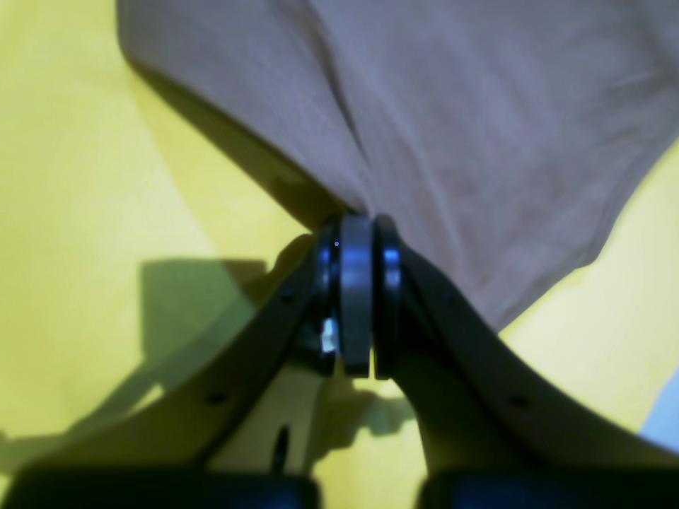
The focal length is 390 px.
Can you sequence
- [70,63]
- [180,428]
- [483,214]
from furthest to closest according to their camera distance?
[483,214], [70,63], [180,428]

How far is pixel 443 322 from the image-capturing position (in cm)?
7.4

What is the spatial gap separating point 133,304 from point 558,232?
182mm

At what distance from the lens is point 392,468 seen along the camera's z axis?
19.0 centimetres

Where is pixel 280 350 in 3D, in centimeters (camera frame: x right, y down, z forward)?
(-1.0, 1.7, 6.9)

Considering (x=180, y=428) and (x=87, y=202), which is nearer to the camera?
(x=180, y=428)

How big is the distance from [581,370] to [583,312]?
1.56 inches

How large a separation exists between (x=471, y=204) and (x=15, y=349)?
0.165 m

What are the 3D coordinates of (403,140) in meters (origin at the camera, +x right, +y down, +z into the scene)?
(0.024, -0.043, 0.145)

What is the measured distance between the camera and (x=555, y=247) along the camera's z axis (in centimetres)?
18.1

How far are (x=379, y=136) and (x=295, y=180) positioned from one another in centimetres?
3.6

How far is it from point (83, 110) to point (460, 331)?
11.9 centimetres

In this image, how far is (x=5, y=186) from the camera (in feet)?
0.366

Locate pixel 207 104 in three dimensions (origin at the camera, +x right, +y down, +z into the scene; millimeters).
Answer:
(-39, -45, 118)

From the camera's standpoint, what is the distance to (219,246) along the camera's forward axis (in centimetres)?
13.7

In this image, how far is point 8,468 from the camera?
0.125m

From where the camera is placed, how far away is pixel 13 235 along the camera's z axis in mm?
115

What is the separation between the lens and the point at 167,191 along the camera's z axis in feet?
0.419

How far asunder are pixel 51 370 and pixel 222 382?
96 mm

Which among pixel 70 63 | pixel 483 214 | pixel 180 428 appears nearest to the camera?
pixel 180 428

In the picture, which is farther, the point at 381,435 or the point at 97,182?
the point at 381,435

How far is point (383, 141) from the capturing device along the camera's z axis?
14.2 cm
